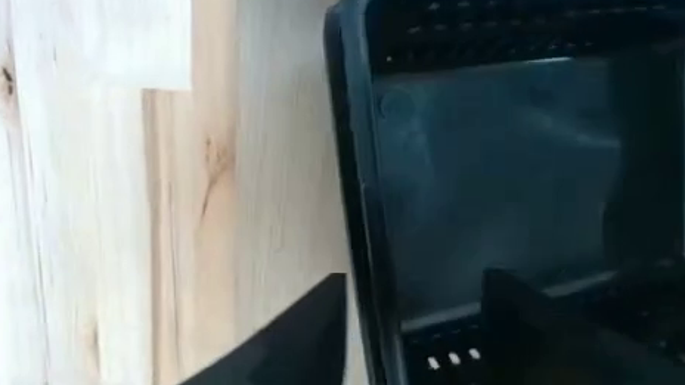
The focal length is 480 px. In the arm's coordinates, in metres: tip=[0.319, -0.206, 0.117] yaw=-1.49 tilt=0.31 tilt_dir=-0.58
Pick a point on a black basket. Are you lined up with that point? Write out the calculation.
Black basket: pixel (585, 103)
Spot straight below the gripper: (354, 233)
Error right in the image: about 0.092 m
Error up in the image: about 0.052 m
Image right, in the arm's axes = (cos(yaw), sin(yaw)) = (cos(-1.49), sin(-1.49)) = (0.081, -0.997)
Image up, in the arm's axes = (-sin(yaw), cos(yaw)) = (0.997, 0.081)
Move = error right * image right + error up * image up = 0.092 * (0.081, -0.997) + 0.052 * (0.997, 0.081) = (0.059, -0.088) m
New position = tip + move = (0.319, -0.206) + (0.059, -0.088) = (0.378, -0.294) m
Distance to move = sqrt(0.059^2 + (-0.088)^2) = 0.106 m
Lined up (within 0.02 m)? 0.106 >= 0.02, so no
